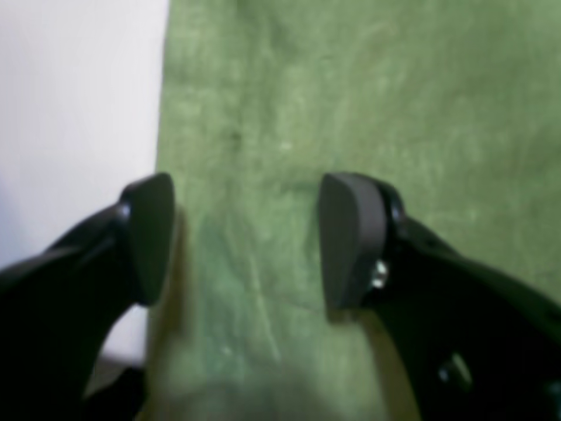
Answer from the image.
**Question:** Compute the depth of pixel (160, 40) in camera coordinates.
[a] 71 mm [b] 123 mm [c] 41 mm [d] 24 mm
**Answer:** b

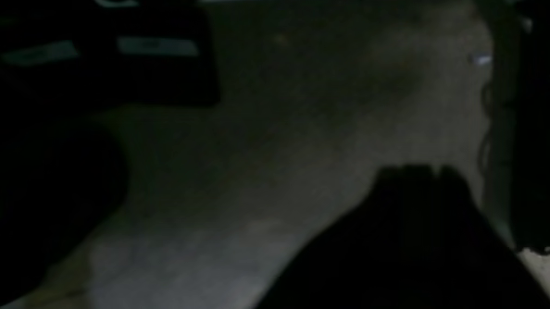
**Question:** Compute the depth of pixel (456, 18) in camera coordinates.
[a] 323 mm [b] 538 mm
**Answer:** a

